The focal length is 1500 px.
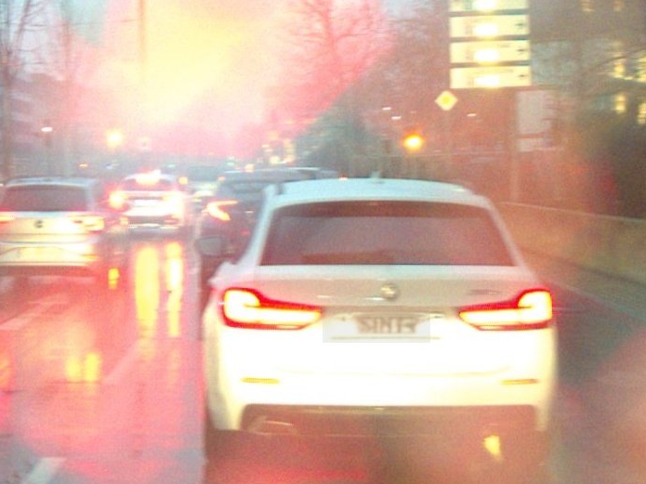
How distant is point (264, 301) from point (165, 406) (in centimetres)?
67

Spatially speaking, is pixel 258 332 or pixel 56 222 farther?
pixel 56 222

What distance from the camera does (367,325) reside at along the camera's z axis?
7.16 metres

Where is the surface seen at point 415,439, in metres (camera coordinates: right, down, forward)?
(0.43, 0.88, 7.16)

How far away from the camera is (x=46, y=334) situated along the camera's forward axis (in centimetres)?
1911

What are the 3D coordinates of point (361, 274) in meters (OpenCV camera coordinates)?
(0.18, 0.15, 7.20)

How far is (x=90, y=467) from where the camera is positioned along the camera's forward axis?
7180 mm

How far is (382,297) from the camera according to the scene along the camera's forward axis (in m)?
7.17

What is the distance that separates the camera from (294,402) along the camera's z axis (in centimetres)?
715

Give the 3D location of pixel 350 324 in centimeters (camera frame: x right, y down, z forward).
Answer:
(13, 37, 719)

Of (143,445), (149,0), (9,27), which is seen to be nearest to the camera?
(143,445)

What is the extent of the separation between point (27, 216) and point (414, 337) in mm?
12572

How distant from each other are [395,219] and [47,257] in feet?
40.7

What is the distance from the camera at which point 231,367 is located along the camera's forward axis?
719 cm

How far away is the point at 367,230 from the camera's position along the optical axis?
7189 mm

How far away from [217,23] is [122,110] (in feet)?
175

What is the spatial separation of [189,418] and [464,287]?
143 centimetres

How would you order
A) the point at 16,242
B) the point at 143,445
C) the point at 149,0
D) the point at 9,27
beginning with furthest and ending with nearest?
the point at 149,0, the point at 9,27, the point at 16,242, the point at 143,445

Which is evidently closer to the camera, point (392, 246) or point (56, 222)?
point (392, 246)

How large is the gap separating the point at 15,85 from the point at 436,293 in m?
27.0

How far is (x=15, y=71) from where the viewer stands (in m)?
32.7

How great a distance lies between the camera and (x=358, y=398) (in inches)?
280

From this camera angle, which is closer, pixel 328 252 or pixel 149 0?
pixel 328 252
